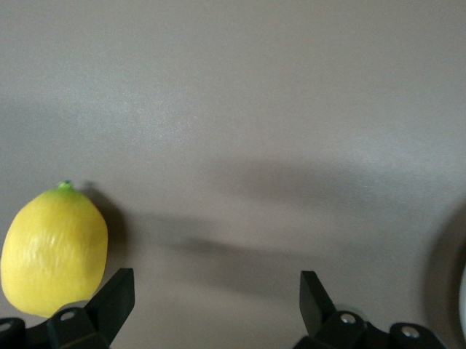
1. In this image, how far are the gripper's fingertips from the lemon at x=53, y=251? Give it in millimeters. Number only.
104
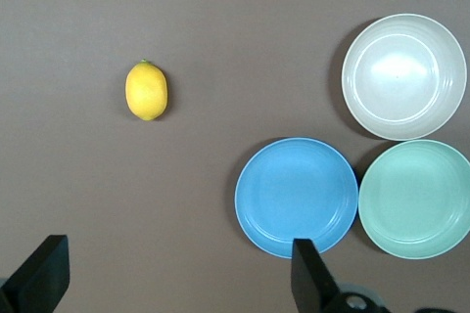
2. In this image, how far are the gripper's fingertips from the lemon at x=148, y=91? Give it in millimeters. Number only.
407
